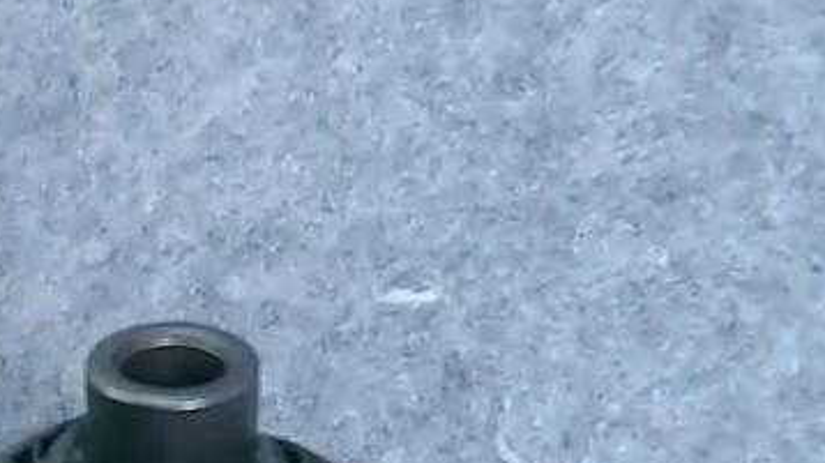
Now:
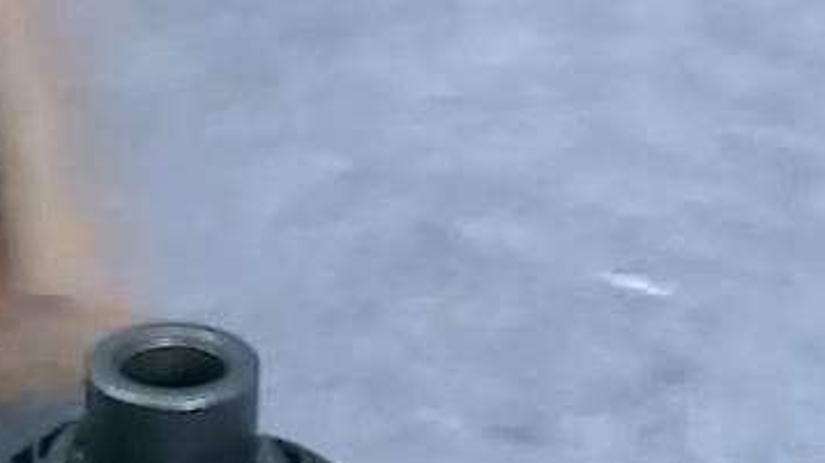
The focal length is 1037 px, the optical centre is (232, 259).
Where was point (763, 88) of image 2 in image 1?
[484, 70]
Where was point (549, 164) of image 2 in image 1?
[300, 201]
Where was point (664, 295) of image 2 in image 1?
[436, 301]
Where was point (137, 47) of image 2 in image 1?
out of view
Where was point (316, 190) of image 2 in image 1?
[85, 286]
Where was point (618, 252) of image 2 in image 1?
[386, 273]
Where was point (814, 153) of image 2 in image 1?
[547, 123]
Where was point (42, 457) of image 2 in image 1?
on the gripper
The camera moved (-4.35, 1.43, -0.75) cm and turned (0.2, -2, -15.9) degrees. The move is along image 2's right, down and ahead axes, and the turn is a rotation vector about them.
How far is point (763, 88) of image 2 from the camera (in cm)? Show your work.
Match in image 1: (484, 70)
Lens distortion: small
Without the rotation = (484, 70) rotated by (-0.2, 2, 15.9) degrees = (564, 154)
Parallax in x = 564 - 763 = -199 px
Pixels from centre = 564 - 232 = 332 px
Depth = (focal length * move right - pixels from centre * move ahead) / parallax = (1037 * (-4.35) - 332 * (-0.75)) / (-199) = (-4510.95 - (-249)) / (-199) = -4261.95 / (-199) = 21.4 cm
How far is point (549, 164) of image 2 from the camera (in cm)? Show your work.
Match in image 1: (300, 201)
Lens distortion: small
Without the rotation = (300, 201) rotated by (-0.2, 2, 15.9) degrees = (349, 230)
Parallax in x = 349 - 549 = -200 px
Pixels from centre = 349 - 232 = 117 px
Depth = (focal length * move right - pixels from centre * move ahead) / parallax = (1037 * (-4.35) - 117 * (-0.75)) / (-200) = (-4510.95 - (-87.75)) / (-200) = -4423.2 / (-200) = 22.1 cm
